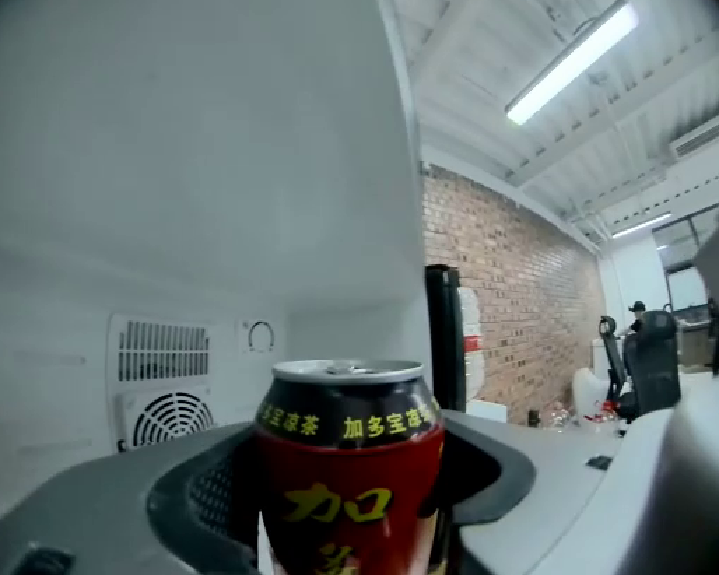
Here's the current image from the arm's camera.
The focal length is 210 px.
Checking point (516, 297) against point (248, 193), the one with less depth is point (248, 193).
Along the camera's viewing axis, point (164, 206) is 6.6 cm out.
The camera sees point (242, 167) at a depth of 6.4 cm.
Out of point (291, 150) and point (470, 351), the one further from the camera is point (470, 351).
The estimated depth of point (294, 337) from the camera is 30.9 cm.
